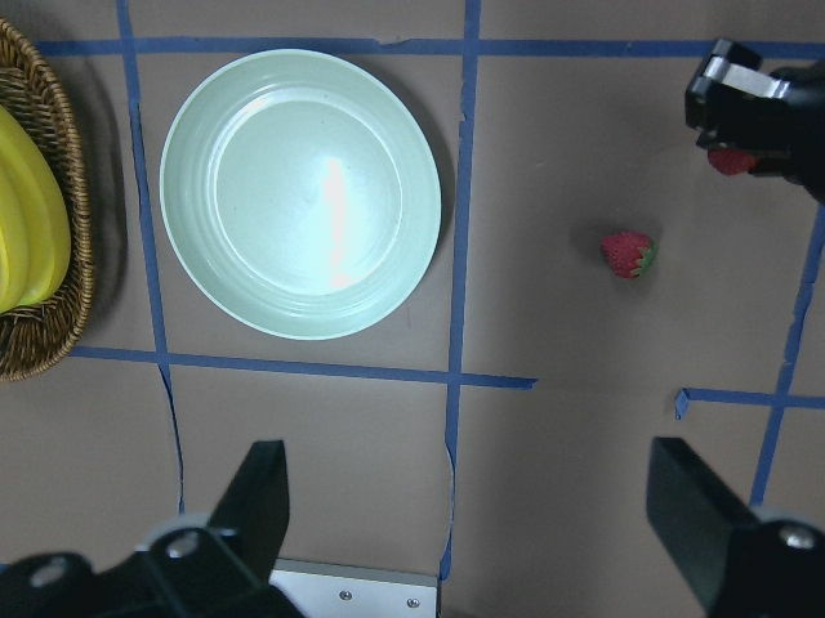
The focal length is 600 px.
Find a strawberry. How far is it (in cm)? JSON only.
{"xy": [628, 251], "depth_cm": 39.1}
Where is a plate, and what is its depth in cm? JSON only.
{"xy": [302, 196], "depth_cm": 42.5}
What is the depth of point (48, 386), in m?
0.511
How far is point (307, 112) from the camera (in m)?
0.405
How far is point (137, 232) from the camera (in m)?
0.456
